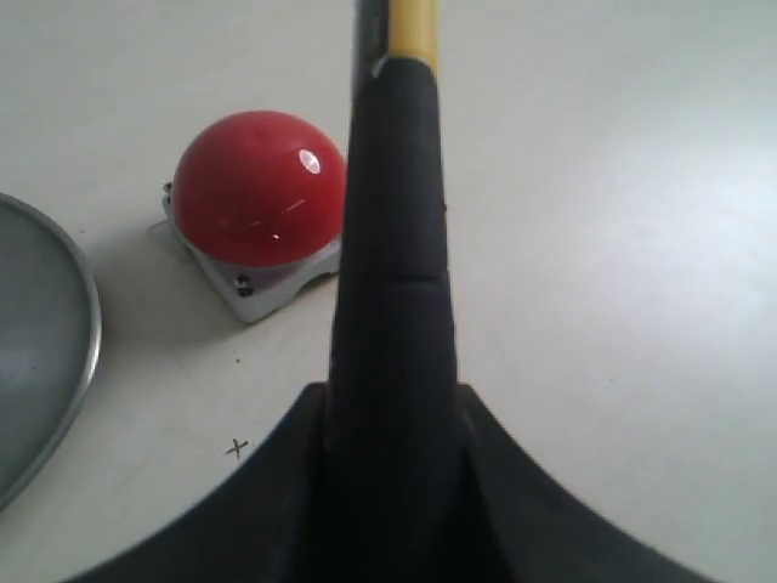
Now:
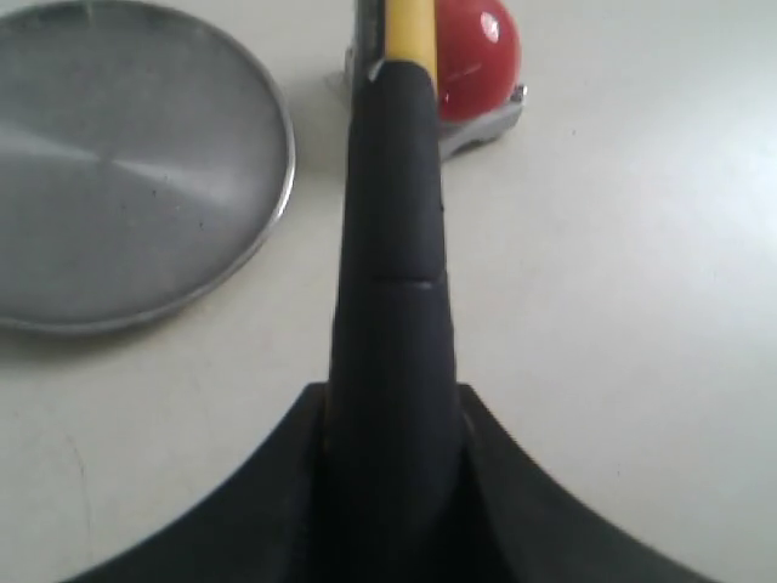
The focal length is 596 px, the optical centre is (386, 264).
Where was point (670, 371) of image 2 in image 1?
hidden
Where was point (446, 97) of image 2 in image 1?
[270, 240]
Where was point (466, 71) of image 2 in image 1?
[290, 207]
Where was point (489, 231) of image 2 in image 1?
hidden
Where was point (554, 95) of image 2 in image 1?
hidden
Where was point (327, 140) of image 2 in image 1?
[152, 299]
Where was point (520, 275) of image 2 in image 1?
hidden
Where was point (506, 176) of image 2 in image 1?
hidden
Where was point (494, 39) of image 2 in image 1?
[316, 171]
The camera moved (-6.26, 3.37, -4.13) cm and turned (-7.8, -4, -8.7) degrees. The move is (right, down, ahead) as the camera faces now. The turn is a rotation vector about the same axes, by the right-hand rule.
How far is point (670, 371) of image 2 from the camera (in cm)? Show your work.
In image 1: hidden, so can't triangulate
Depth: about 33.0 cm
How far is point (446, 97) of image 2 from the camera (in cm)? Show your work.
In image 1: (270, 240)
Lens distortion: small
With the camera's turn undone = (270, 240) rotated by (7.8, 4, 8.7) degrees = (322, 144)
Shift in x = 322 - 446 = -124 px
Pixels from centre = 322 - 386 = -64 px
Depth = (focal length * move right - pixels from centre * move ahead) / shift = (596 * (-6.26) - (-64) * (-4.13)) / (-124) = (-3730.96 - 264.32) / (-124) = -3995.28 / (-124) = 32.2 cm
